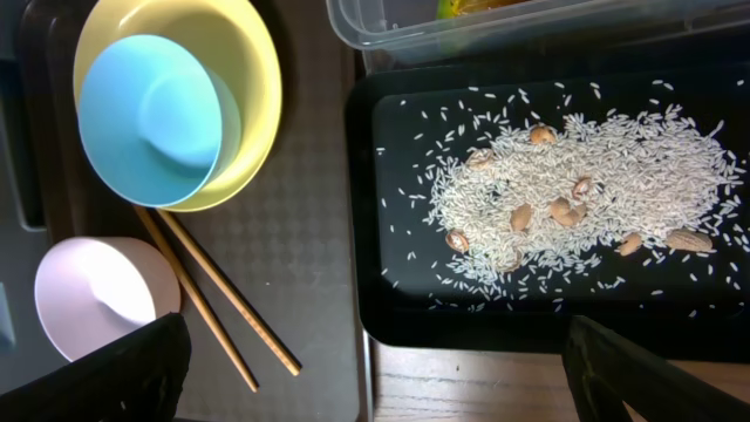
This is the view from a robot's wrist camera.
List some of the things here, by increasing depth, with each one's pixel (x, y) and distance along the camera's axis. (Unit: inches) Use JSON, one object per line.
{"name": "white rice pile", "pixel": [655, 175], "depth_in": 9.9}
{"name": "brown nut", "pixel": [677, 239], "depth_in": 10.0}
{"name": "brown nut", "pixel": [583, 186], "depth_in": 10.2}
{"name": "brown nut", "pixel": [540, 134], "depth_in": 10.3}
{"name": "brown nut", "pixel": [632, 243], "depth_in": 10.3}
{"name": "black tray", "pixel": [674, 308], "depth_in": 10.4}
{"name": "brown nut", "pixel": [522, 216], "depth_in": 10.6}
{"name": "brown nut", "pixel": [481, 158], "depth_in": 10.7}
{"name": "brown nut", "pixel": [456, 239], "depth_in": 11.2}
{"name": "yellow bowl", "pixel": [229, 38], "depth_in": 11.6}
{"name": "brown tray", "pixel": [284, 243], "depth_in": 12.5}
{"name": "light blue cup", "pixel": [155, 124], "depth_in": 12.6}
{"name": "wooden chopstick", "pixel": [181, 233], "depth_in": 13.0}
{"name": "wooden chopstick", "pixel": [185, 280], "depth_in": 13.3}
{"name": "pink cup", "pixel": [90, 293], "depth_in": 13.9}

